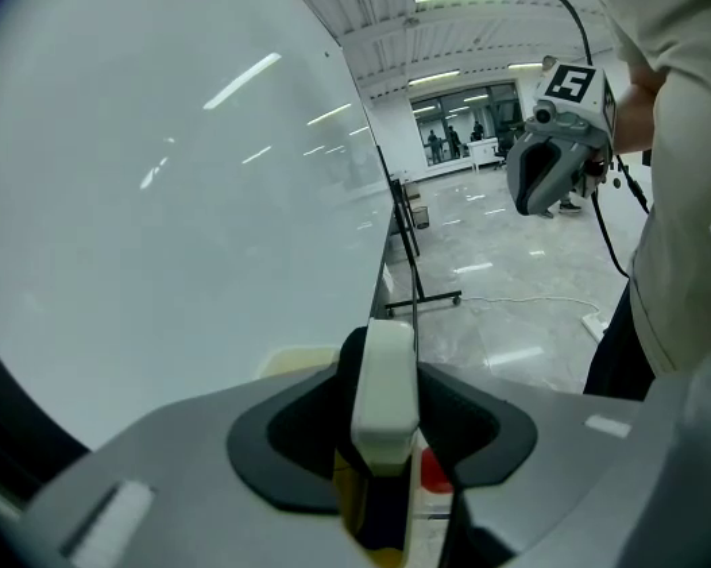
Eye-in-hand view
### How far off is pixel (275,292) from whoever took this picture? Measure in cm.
17.3

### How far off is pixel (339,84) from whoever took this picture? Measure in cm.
49.5

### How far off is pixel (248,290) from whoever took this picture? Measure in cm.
14.6

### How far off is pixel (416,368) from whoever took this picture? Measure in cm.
9.4

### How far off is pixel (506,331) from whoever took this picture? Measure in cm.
101.7

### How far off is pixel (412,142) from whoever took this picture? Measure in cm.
398.8

